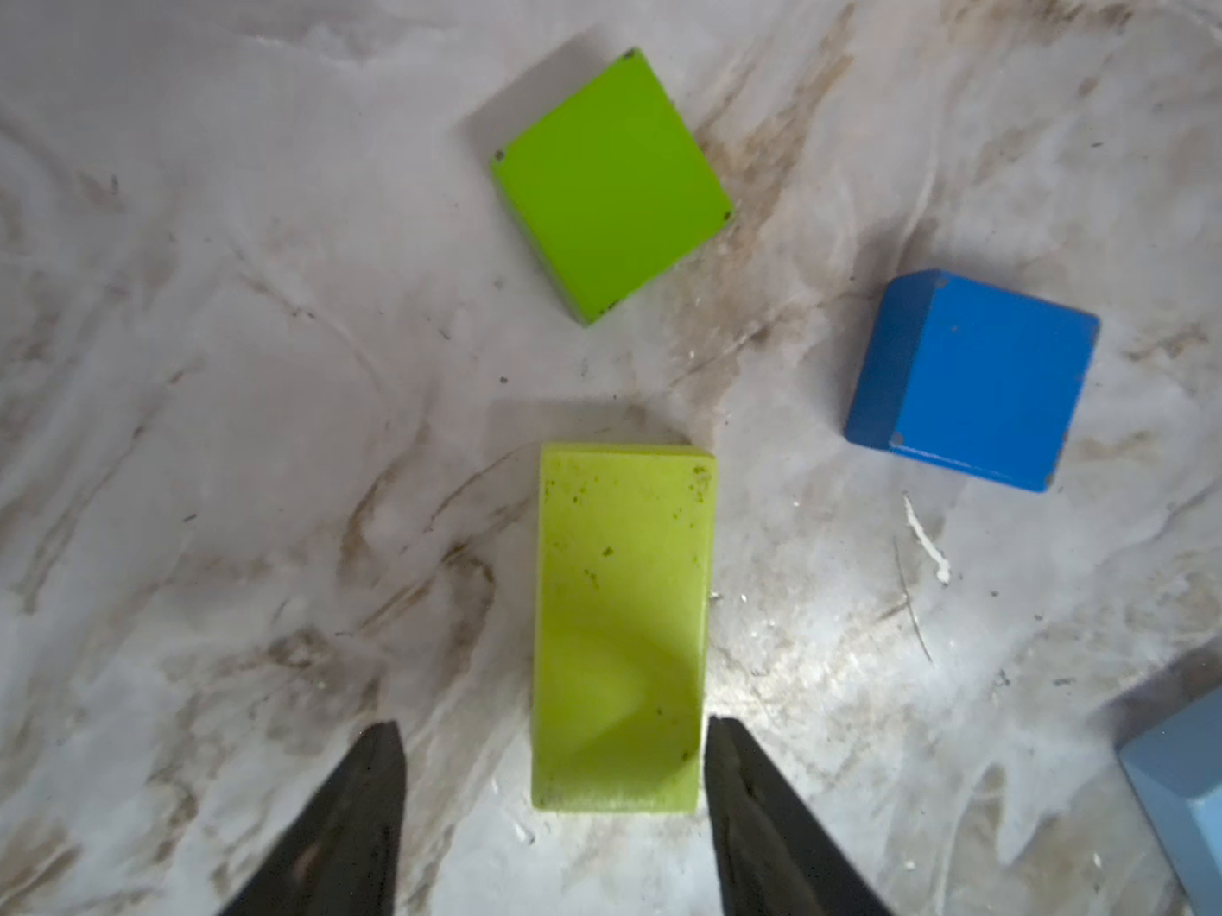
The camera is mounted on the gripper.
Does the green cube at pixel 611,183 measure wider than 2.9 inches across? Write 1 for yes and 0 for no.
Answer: 0
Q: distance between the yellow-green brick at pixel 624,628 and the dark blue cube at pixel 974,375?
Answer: 2.8 inches
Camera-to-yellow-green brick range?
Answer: 4.0 inches
